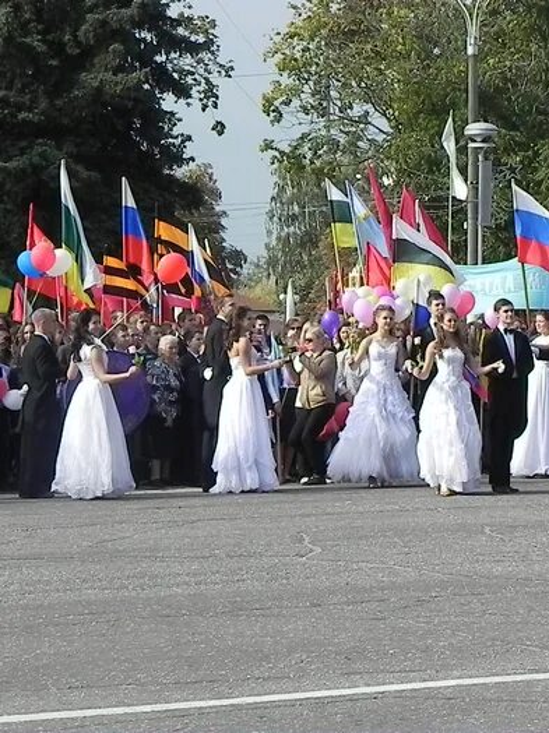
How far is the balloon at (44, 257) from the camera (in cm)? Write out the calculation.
Edges: (43, 241), (43, 273)
Actual span ≈ 37.7 cm
Span in pixels = 273 − 241 = 32 px
Focal length ≈ 2020 px
Depth = focal length × actual span / span in pixels = 2020 × 37.7 / 32 = 2379.8 cm
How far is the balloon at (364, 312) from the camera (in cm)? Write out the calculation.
Edges: (363, 297), (363, 326)
Actual span ≈ 29.0 cm
Span in pixels = 326 − 297 = 29 px
Depth = focal length × actual span / span in pixels = 2020 × 29.0 / 29 = 2020.0 cm
